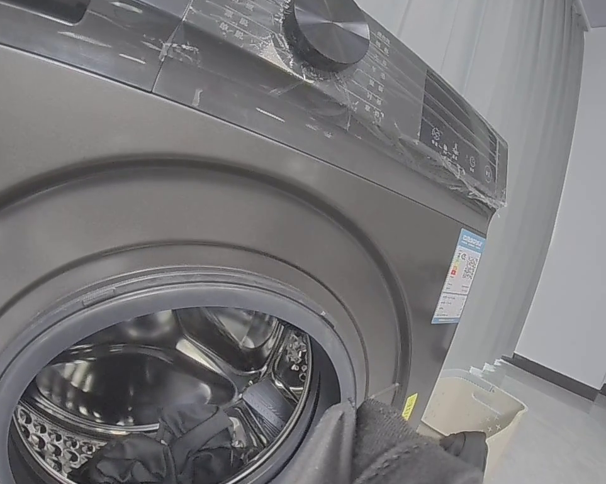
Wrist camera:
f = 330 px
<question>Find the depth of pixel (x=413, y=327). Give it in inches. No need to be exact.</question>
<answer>Looks like 13 in.</answer>
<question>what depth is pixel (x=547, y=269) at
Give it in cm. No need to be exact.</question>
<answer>I'd estimate 198 cm.</answer>
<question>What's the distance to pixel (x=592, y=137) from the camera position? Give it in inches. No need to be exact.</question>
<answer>Close to 70 in.</answer>
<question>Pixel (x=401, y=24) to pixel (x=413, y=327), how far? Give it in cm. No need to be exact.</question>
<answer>About 99 cm, straight-line.</answer>
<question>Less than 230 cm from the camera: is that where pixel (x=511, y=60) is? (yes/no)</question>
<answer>yes</answer>
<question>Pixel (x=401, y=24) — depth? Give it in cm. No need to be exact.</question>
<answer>It's about 89 cm away.</answer>
